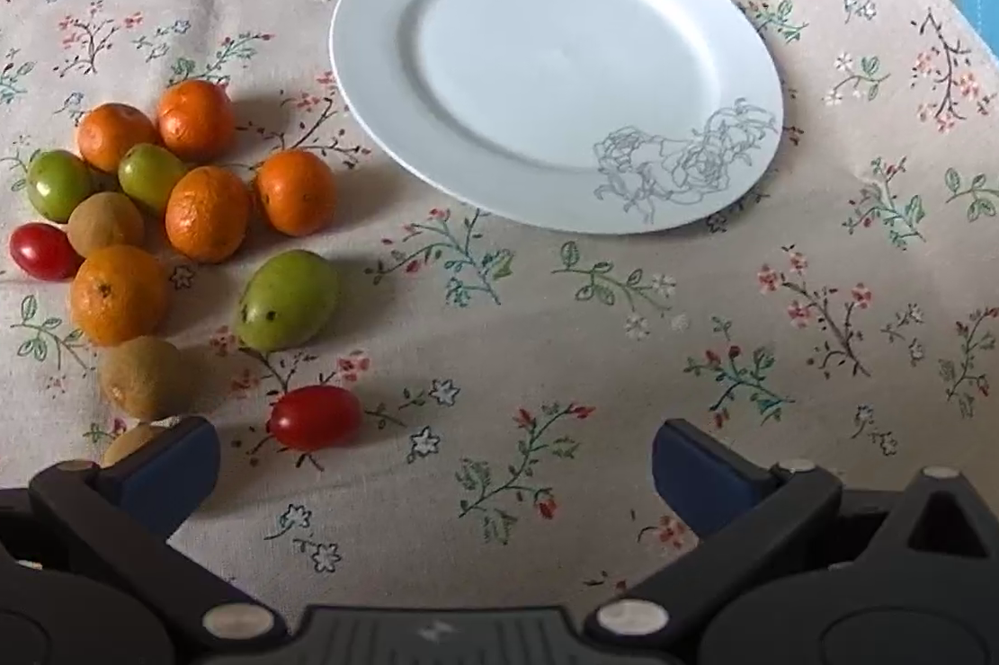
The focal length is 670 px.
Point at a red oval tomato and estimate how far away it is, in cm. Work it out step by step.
Location: (316, 415)
Endpoints: (267, 428), (361, 406)
Size in pixels = sqrt((361 - 267)^2 + (428 - 406)^2) = 97 px
Physical size: about 2.9 cm
Distance = focal length * physical size / size in pixels = 670 * 2.9 / 97 = 20.0 cm
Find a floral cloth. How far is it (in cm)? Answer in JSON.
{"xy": [910, 297], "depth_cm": 23.5}
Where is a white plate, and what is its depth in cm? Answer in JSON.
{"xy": [556, 75], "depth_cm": 28.0}
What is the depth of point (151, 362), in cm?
18.9
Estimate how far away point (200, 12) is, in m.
0.298
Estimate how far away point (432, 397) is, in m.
0.211
